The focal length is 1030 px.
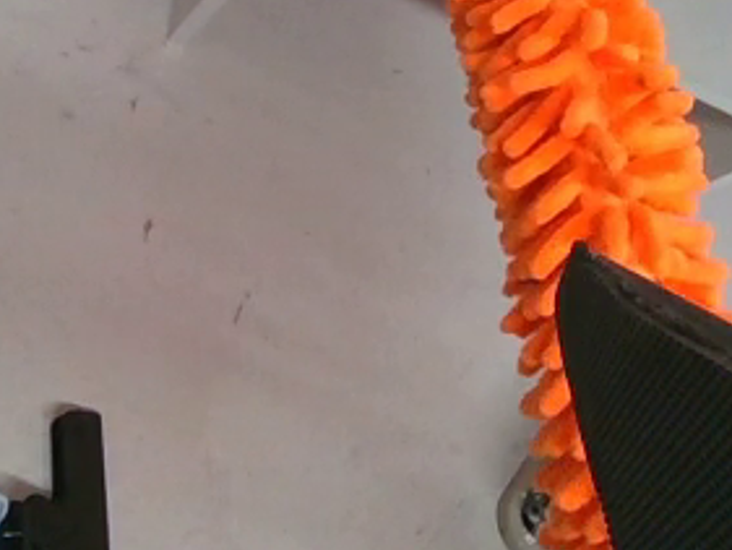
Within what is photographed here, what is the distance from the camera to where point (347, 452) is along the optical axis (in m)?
0.479

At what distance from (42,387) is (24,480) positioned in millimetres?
37

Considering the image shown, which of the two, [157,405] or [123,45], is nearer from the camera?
[157,405]

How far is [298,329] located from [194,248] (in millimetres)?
62

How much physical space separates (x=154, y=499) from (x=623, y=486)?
31.6 cm

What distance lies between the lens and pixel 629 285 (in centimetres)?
13.1

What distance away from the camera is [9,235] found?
0.414 meters

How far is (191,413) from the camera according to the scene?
439mm

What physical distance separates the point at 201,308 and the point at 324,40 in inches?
7.17

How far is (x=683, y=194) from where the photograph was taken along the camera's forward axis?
31.0 centimetres

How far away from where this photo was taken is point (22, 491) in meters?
0.387

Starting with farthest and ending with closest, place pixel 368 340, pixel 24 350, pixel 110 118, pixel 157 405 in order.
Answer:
1. pixel 368 340
2. pixel 110 118
3. pixel 157 405
4. pixel 24 350

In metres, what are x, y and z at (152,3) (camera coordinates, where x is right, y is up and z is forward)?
(-0.107, 0.136, 0.495)

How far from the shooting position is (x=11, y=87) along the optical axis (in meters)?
0.435

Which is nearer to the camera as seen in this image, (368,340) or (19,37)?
(19,37)

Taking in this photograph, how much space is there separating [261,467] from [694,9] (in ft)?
1.074

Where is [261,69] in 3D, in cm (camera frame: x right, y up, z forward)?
(-5.5, 10.7, 52.4)

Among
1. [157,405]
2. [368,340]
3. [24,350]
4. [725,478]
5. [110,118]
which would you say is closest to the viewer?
[725,478]

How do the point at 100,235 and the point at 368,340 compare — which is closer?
the point at 100,235

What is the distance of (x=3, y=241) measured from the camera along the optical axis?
16.22 inches

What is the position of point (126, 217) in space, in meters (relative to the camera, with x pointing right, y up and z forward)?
(-0.107, 0.025, 0.449)

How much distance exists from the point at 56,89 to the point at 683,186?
277mm

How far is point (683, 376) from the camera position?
112mm
